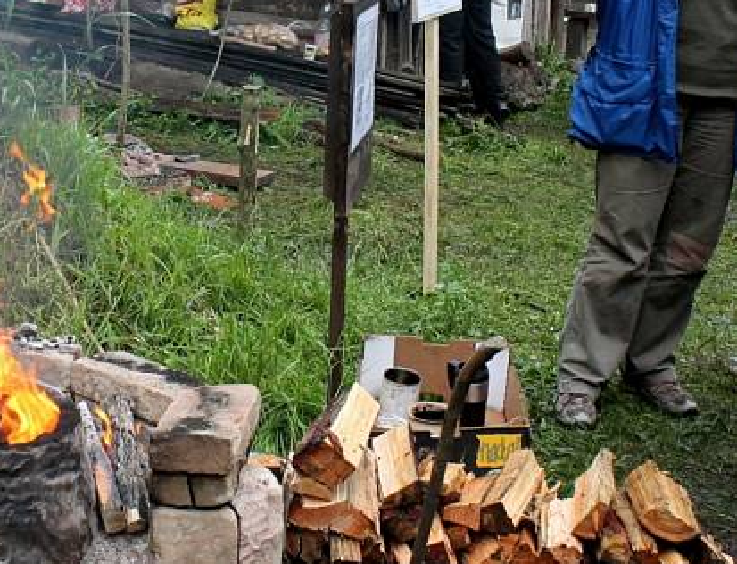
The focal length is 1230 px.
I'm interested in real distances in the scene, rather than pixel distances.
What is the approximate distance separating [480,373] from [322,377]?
2.24 feet

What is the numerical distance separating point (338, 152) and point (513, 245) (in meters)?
3.27

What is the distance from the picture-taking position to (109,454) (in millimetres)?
3159

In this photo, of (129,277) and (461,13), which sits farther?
(461,13)

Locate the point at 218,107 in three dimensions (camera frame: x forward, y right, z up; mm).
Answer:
(9267, -1139, 1323)

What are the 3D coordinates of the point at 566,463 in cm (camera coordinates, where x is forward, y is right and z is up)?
(433, 67, -62)

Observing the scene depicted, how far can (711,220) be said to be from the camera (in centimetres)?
462

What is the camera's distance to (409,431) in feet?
12.3

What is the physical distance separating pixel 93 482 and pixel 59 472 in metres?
0.23

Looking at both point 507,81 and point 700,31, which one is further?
point 507,81

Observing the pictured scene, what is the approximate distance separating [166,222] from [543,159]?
451 cm

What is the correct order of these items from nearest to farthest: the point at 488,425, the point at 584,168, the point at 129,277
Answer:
1. the point at 488,425
2. the point at 129,277
3. the point at 584,168

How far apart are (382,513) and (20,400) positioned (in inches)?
41.4

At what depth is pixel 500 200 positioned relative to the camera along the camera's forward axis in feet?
26.3

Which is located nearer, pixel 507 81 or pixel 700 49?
pixel 700 49

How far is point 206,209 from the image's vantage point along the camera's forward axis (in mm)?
6492

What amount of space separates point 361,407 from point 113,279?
1.48 m

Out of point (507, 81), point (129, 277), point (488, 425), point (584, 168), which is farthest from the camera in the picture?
point (507, 81)

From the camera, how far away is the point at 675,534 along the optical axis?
339 centimetres

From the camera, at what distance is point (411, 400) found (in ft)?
13.0

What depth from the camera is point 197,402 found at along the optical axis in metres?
3.23

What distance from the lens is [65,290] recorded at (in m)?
4.55

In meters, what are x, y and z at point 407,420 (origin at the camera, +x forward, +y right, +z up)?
(3.88, 0.12, -0.43)
